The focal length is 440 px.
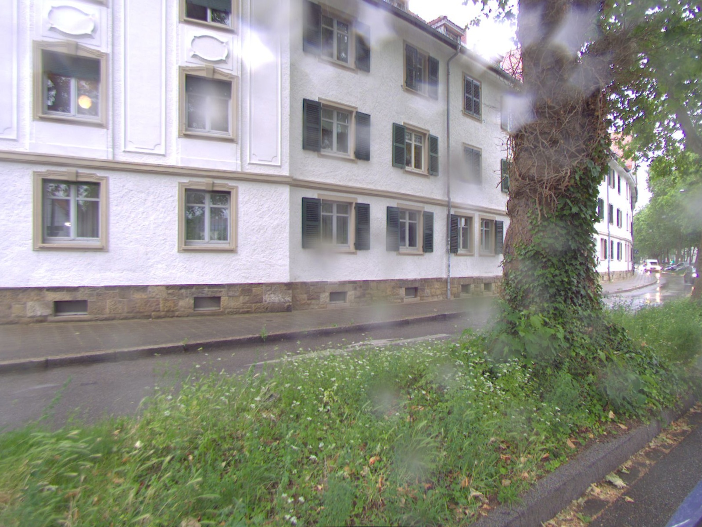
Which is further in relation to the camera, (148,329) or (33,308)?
(33,308)

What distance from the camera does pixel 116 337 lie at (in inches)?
349

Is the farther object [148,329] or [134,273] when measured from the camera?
[134,273]

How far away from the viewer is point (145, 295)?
11.5m

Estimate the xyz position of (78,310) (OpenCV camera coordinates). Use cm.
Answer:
(-672, 111, 1111)

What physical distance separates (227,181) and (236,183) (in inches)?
9.4

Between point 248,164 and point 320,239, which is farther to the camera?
point 320,239

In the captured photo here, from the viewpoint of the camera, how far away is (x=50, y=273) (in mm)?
10802

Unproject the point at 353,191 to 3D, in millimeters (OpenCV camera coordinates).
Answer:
(94, -2289, 14410)

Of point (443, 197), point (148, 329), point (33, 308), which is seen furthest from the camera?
point (443, 197)

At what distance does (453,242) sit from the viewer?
57.7 feet

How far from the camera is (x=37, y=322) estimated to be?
34.8 ft

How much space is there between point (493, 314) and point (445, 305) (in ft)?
34.3

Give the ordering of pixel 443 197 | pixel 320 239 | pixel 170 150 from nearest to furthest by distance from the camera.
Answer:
pixel 170 150, pixel 320 239, pixel 443 197

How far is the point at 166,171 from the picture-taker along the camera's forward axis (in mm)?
11636

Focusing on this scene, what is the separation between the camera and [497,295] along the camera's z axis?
5012mm

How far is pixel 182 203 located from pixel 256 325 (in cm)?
410

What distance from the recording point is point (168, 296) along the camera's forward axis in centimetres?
1164

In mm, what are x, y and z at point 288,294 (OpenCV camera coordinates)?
(-1813, 868, 12830)

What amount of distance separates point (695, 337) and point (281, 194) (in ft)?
33.5

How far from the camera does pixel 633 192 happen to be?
4974 cm

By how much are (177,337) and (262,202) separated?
195 inches

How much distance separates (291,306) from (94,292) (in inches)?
194
